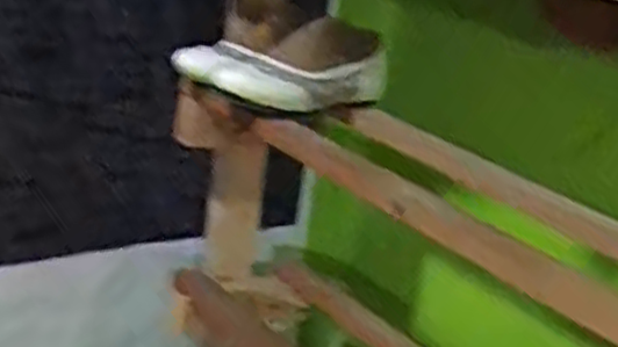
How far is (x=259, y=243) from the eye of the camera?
117.5cm

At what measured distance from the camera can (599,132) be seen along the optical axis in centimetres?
94.8

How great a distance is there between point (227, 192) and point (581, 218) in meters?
0.493

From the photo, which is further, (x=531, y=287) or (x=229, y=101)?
(x=531, y=287)

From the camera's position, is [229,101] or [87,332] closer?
[229,101]

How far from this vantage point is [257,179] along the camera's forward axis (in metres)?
1.064

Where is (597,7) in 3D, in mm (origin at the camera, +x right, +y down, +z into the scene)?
(290, -167, 831)

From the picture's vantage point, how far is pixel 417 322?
3.988 feet

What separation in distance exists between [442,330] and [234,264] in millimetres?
327

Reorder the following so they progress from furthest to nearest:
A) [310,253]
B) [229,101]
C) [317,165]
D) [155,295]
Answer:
1. [310,253]
2. [155,295]
3. [317,165]
4. [229,101]

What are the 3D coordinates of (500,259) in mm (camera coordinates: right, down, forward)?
(272, 123, 1178)

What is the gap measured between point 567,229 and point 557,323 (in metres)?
0.160

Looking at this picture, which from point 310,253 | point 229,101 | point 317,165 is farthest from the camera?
point 310,253

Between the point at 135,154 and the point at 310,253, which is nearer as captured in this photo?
the point at 135,154

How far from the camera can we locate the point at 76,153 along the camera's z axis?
41.38 inches

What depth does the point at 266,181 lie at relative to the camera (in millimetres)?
1087

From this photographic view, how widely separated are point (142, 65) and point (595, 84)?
1.798 feet

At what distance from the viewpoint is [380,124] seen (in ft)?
3.300

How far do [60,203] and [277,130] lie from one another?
323 mm

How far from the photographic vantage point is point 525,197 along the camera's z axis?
1.134m

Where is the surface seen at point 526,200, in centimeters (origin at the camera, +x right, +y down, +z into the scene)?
(29.9, 3.7, 113.4)

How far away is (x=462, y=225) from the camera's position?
3.751 feet

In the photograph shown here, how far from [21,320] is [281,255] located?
0.384m
